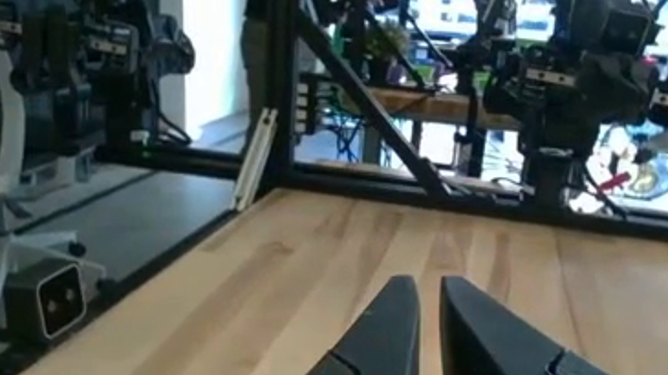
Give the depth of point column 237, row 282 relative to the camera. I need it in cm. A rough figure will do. 55cm
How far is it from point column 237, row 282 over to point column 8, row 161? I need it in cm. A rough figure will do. 159cm
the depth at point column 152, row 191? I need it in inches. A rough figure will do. 135in
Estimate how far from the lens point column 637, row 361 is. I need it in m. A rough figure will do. 0.45m
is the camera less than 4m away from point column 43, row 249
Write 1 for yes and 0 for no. 1
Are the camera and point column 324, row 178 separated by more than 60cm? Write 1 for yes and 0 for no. 1
